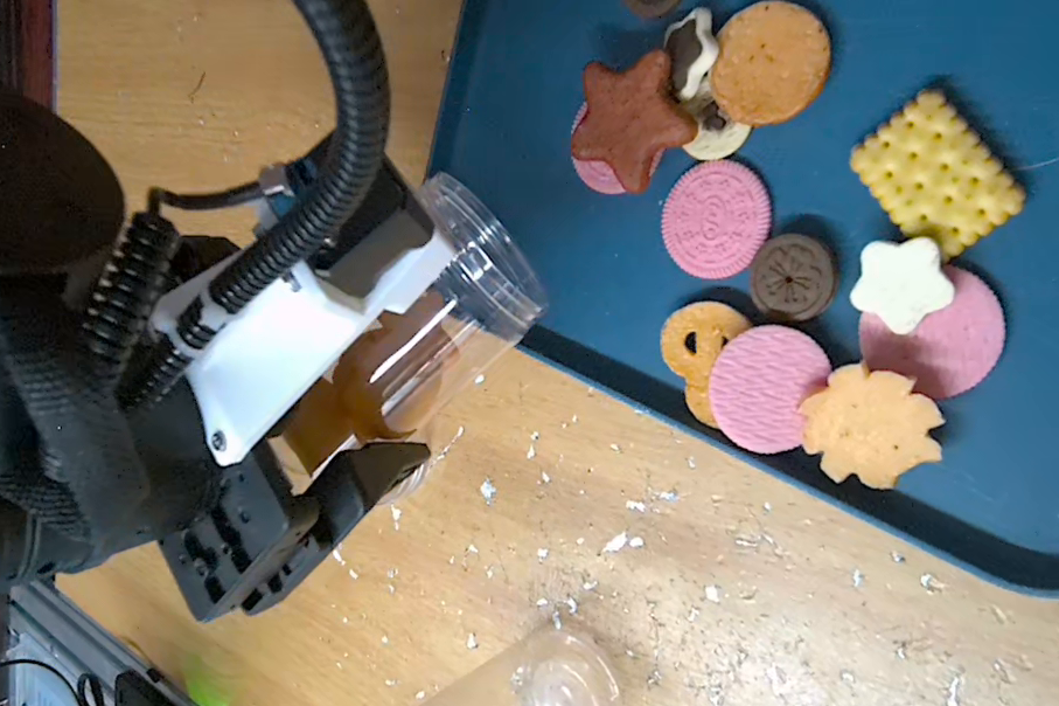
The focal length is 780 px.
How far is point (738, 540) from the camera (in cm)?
32.0
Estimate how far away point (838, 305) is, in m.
0.28
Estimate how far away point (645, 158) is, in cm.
30.5
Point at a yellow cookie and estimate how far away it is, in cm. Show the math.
Pixel: (925, 164)
Edges: (889, 123), (984, 235)
Apparent size = √((984 − 889)² + (235 − 123)²) = 147 px
Physical size ≈ 4.5 cm
Distance = focal length × physical size / apparent size = 780 × 4.5 / 147 = 23.9 cm
